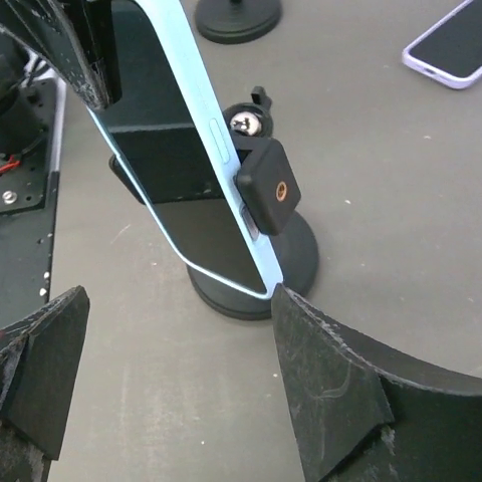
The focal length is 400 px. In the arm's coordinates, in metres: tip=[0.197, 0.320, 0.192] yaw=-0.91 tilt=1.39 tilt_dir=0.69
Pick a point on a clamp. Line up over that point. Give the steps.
Clamp: pixel (269, 187)
Going straight down, the gripper lands at: (217, 384)
Error right in the image ≈ 0.035 m
Error up in the image ≈ 0.036 m
Image right, in the arm's axes = (cos(yaw), sin(yaw)) = (cos(-0.91), sin(-0.91)) = (0.614, -0.790)
Image up, in the arm's axes = (-sin(yaw), cos(yaw)) = (0.790, 0.614)
Move = error right × image right + error up × image up = 0.035 × (0.614, -0.790) + 0.036 × (0.790, 0.614) = (0.050, -0.006) m
Goal = tip + move = (0.197, 0.320) + (0.050, -0.006) = (0.247, 0.314) m
Distance to move = √(0.050² + (-0.006)²) = 0.050 m
Already lined up (within 0.02 m)? 0.050 ≥ 0.02, so no
